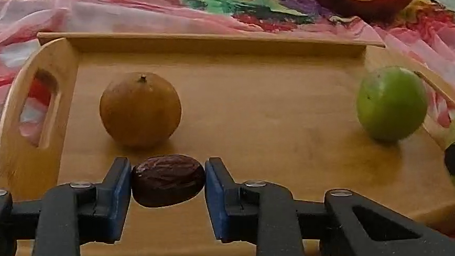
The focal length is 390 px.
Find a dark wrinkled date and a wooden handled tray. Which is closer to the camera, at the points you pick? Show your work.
Dark wrinkled date: at (168, 187), depth ≈ 13.5 cm
Wooden handled tray: at (278, 78), depth ≈ 35.2 cm
Comparison: 13.5 < 35.2
Answer: dark wrinkled date
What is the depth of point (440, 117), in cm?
29.4
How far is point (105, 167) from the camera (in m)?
0.24
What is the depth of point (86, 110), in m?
0.29
